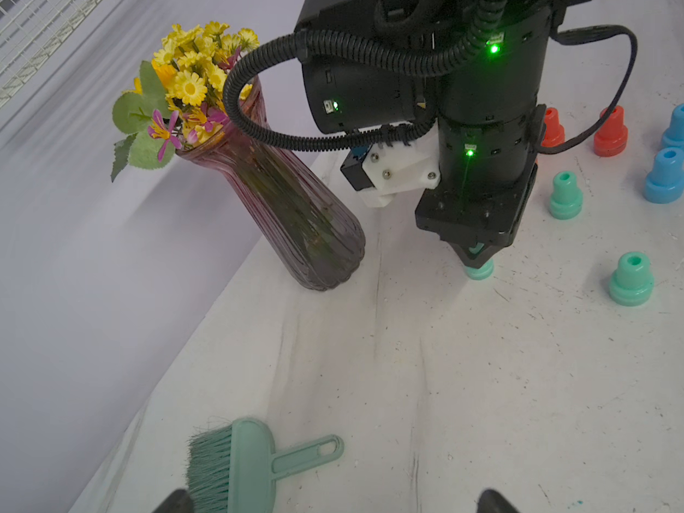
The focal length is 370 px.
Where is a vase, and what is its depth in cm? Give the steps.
Position in the image: (312, 230)
Endpoints: (217, 131), (350, 275)
Apparent span = √((350 − 217)² + (275 − 131)²) = 196 px
Physical span ≈ 20.5 cm
Distance = focal length × physical span ÷ apparent span = 370 × 20.5 ÷ 196 = 38.7 cm
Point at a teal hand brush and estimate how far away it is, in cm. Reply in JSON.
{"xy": [236, 466], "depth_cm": 38.7}
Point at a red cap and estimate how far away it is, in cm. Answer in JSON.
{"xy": [611, 137], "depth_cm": 34.2}
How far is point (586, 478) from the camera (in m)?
0.246
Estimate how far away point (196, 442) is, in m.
0.429
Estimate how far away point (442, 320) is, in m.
0.358
